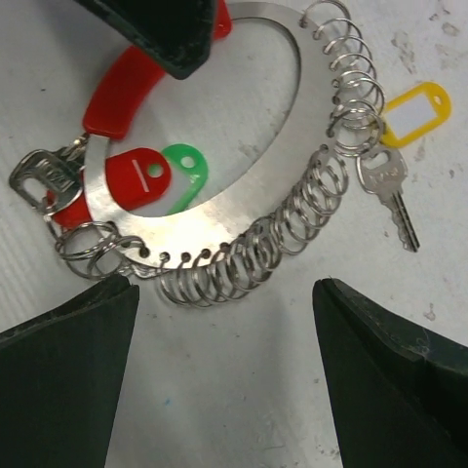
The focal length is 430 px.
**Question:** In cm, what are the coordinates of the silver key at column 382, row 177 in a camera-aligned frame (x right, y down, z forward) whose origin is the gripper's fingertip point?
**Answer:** (7.4, -4.4, 5.0)

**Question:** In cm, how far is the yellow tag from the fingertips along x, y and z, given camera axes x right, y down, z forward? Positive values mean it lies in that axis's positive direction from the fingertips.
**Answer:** (9.4, -7.8, 5.8)

